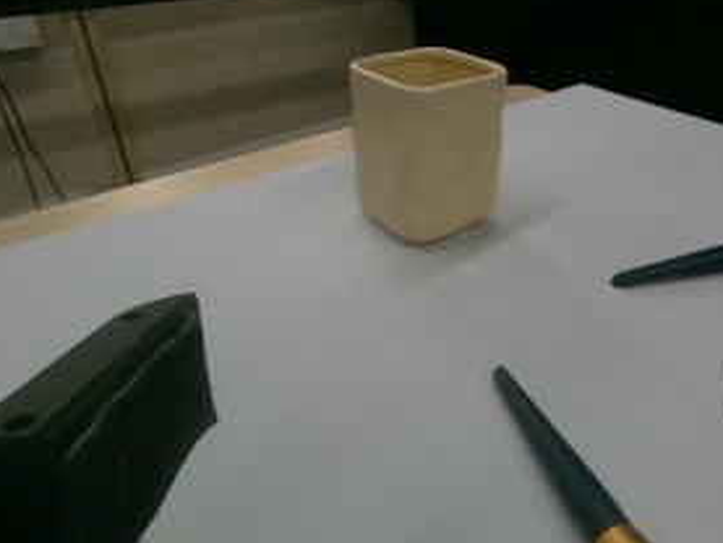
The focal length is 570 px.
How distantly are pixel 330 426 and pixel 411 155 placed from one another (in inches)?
6.65

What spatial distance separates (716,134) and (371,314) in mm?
430

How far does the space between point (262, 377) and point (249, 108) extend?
146.3cm

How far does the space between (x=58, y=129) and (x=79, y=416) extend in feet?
4.912

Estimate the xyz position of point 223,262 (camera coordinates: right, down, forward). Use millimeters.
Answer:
(-90, -6, 382)

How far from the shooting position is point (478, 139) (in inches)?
14.01

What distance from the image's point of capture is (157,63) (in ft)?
4.727

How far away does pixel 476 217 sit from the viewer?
39.4 centimetres

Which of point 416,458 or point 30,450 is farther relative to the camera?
point 416,458

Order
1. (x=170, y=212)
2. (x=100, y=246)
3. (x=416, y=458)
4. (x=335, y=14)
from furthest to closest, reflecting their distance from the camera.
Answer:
1. (x=335, y=14)
2. (x=170, y=212)
3. (x=100, y=246)
4. (x=416, y=458)

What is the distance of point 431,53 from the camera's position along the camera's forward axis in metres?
0.395

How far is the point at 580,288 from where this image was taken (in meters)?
0.337

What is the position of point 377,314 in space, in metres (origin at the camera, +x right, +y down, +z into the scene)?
(0.010, 0.025, 0.328)

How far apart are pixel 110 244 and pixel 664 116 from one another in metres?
0.541

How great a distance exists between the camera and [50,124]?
4.437 ft

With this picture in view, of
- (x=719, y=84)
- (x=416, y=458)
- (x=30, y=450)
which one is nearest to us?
(x=30, y=450)

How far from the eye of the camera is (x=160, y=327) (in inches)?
3.26

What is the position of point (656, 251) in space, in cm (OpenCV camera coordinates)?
(19.9, -1.3, 36.5)

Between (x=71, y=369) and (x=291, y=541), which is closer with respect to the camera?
(x=71, y=369)

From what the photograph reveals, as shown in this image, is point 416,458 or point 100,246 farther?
point 100,246

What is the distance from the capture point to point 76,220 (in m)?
0.484

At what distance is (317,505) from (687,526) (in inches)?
5.76

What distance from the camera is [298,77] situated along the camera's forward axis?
66.35 inches
